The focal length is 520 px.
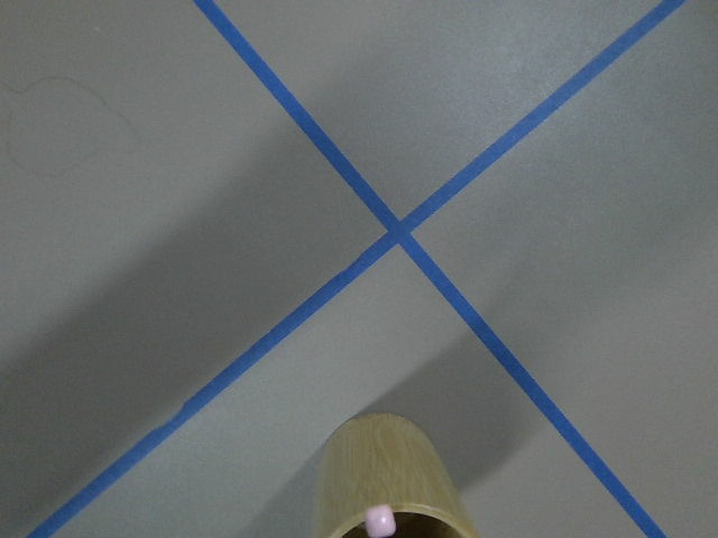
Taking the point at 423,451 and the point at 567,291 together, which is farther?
the point at 567,291

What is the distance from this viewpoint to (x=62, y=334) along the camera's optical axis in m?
0.335

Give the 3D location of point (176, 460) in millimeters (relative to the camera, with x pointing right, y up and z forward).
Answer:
(-119, -125, 336)

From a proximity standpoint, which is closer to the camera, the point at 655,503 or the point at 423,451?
the point at 423,451

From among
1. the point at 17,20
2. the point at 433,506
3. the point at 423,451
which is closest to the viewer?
the point at 433,506

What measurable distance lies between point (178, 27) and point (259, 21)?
0.053 m

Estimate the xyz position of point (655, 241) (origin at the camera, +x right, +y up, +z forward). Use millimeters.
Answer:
(197, 17, 345)

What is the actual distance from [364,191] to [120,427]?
0.723ft

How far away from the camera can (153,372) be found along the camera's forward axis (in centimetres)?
33.6

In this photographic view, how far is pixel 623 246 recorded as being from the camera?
1.130ft

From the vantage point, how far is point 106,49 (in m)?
0.336

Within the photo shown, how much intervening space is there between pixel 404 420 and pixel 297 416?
0.227 ft

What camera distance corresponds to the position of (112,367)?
0.336 m

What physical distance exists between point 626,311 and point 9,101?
16.81 inches

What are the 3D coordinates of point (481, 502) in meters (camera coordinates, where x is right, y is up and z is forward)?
(0.080, -0.155, 0.342)

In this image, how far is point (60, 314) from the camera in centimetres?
33.5

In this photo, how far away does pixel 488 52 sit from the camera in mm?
343

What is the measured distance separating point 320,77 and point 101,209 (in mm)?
166

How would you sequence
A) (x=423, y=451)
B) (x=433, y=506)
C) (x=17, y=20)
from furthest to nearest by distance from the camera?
1. (x=17, y=20)
2. (x=423, y=451)
3. (x=433, y=506)

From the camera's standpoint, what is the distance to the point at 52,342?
33.5cm

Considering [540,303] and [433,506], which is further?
[540,303]

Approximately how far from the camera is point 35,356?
334 mm

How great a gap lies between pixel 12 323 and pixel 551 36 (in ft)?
1.310
